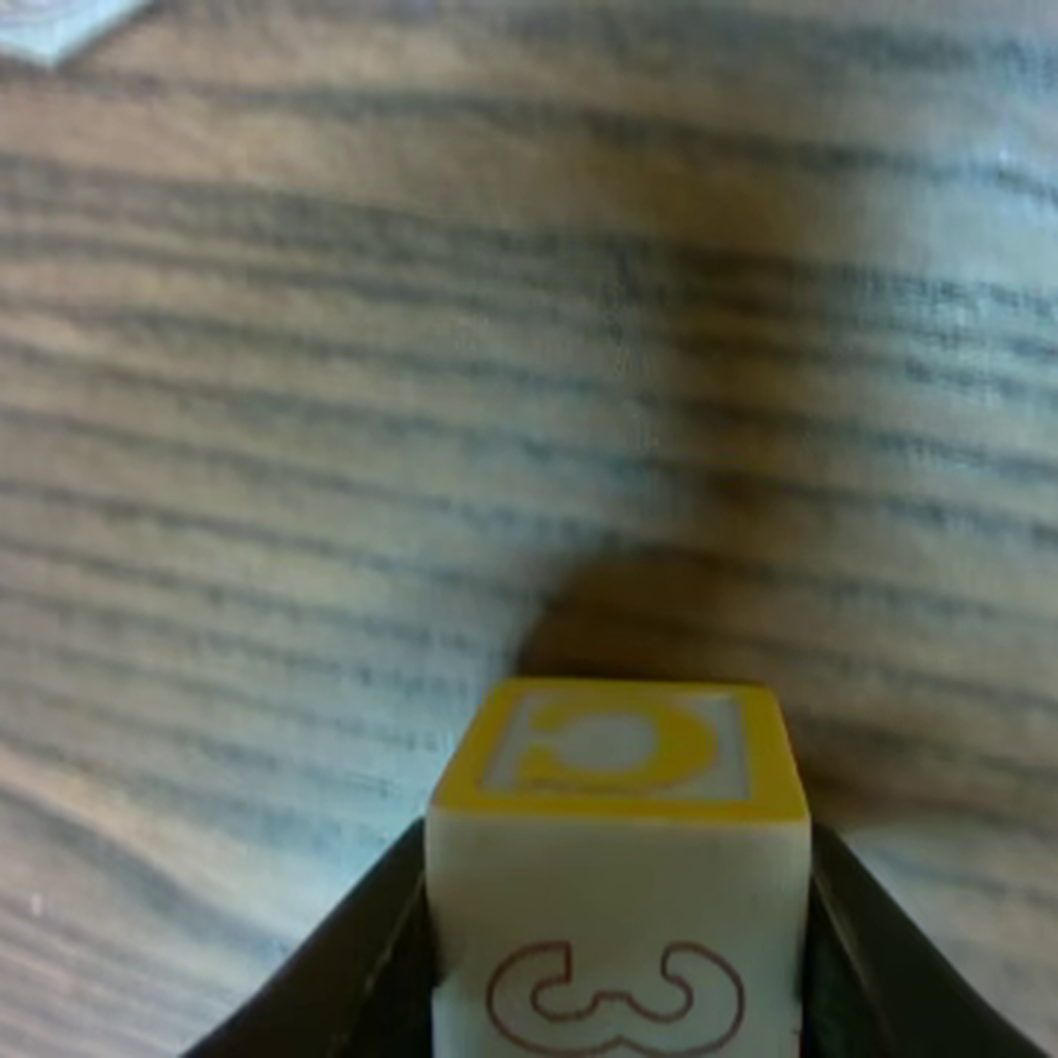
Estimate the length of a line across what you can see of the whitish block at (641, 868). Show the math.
True span: about 3.0 cm
Edge pixels: (427, 868), (809, 868)
Apparent span = 809 - 427 = 382 px
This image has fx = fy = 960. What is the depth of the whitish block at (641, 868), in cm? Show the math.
Depth = focal length * true span / apparent span = 960 * 3.0 / 382 = 7.5 cm
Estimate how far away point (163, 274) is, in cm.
9.8
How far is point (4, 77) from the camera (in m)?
0.096
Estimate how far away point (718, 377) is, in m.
0.093
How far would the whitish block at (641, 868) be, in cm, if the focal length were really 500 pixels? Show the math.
Depth = focal length * true span / apparent span = 500 * 3.0 / 382 = 3.9 cm
